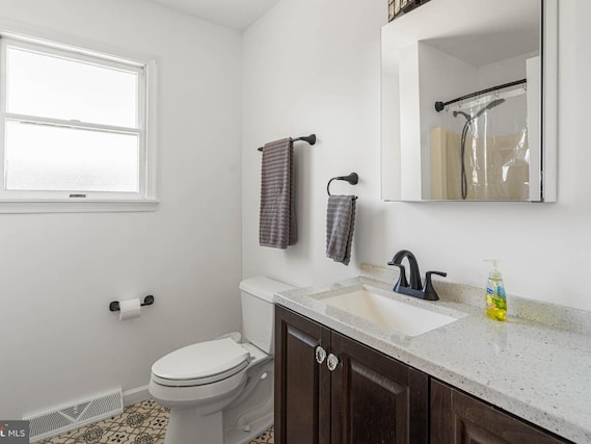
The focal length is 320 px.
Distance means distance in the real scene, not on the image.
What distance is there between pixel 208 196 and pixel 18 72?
1221mm

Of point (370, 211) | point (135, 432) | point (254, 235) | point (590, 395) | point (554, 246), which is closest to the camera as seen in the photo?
point (590, 395)

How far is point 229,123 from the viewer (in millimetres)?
2341

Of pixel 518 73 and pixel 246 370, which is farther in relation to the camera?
pixel 246 370

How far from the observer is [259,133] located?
7.28 ft

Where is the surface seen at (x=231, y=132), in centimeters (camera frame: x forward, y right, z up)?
(235, -48, 66)

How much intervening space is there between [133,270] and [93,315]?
33 centimetres

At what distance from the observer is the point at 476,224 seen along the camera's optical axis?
3.63 ft

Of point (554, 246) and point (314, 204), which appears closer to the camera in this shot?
point (554, 246)

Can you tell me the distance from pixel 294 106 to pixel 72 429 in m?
2.22

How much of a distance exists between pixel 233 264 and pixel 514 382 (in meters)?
1.95

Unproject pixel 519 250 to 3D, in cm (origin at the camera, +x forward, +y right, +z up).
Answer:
(100, 70, -9)

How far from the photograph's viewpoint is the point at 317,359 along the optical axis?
1.04 meters

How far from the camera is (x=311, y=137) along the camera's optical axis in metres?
1.73

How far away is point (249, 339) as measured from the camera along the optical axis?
6.18 feet

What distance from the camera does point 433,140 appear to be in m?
1.22

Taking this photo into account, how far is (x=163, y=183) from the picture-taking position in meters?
2.08

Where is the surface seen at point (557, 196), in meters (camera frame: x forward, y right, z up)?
(0.93, 0.75, 0.07)

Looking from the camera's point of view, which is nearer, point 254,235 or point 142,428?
point 142,428

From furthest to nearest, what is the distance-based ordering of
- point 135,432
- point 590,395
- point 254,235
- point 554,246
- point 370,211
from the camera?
point 254,235 → point 135,432 → point 370,211 → point 554,246 → point 590,395

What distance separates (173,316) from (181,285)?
210 mm

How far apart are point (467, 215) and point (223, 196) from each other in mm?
1655

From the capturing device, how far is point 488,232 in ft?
3.53
